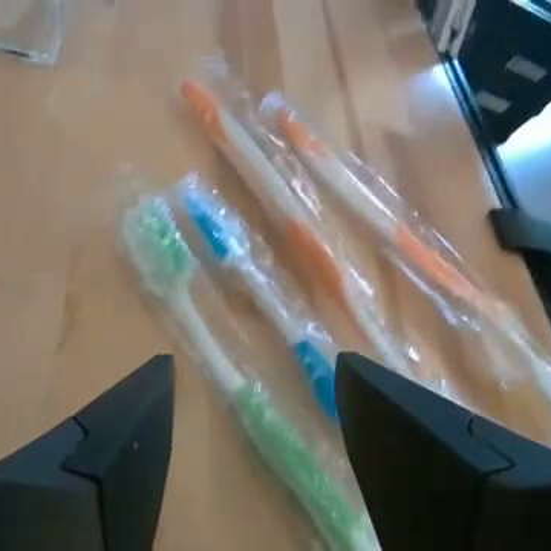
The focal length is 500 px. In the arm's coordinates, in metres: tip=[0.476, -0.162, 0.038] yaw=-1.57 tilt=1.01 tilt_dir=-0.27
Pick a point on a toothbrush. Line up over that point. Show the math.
Toothbrush: pixel (163, 260)
Spot straight below the gripper: (191, 428)
Gap right in the picture ≈ -0.012 m
Gap up in the picture ≈ 0.055 m
Picture right, in the arm's axes = (cos(yaw), sin(yaw)) = (cos(-1.57), sin(-1.57)) = (0.001, -1.000)
Picture up, in the arm's axes = (-sin(yaw), cos(yaw)) = (1.000, 0.001)
Move = gap right × picture right + gap up × picture up = -0.012 × (0.001, -1.000) + 0.055 × (1.000, 0.001) = (0.055, 0.012) m
Target = tip + move = (0.476, -0.162) + (0.055, 0.012) = (0.531, -0.150) m
Length of the move = √(0.055² + 0.012²) = 0.056 m
Lined up to begin with (within 0.02 m)? 0.056 ≥ 0.02, so no
